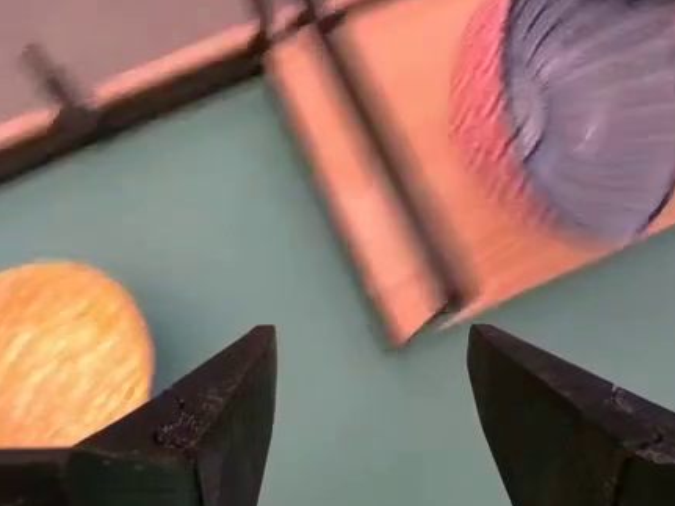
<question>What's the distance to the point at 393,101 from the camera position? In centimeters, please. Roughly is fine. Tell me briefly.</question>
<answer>The point at 393,101 is at a depth of 31 centimeters.</answer>
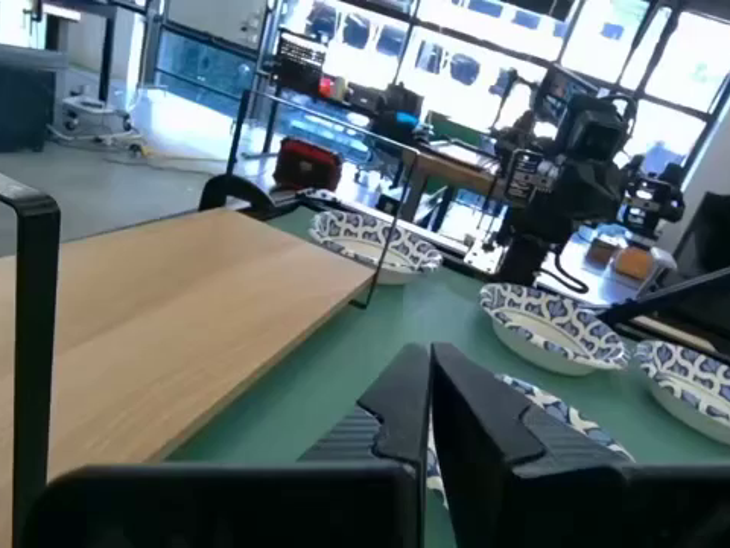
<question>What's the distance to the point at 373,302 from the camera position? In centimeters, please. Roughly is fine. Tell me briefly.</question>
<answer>The point at 373,302 is at a depth of 58 centimeters.</answer>
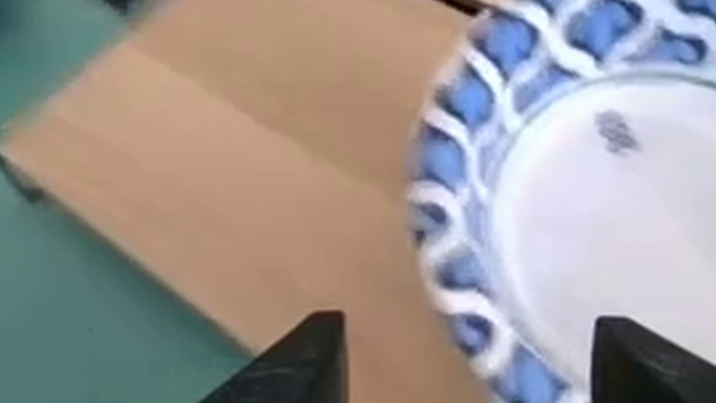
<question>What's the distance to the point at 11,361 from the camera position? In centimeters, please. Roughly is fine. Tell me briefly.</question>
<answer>The point at 11,361 is at a depth of 41 centimeters.</answer>
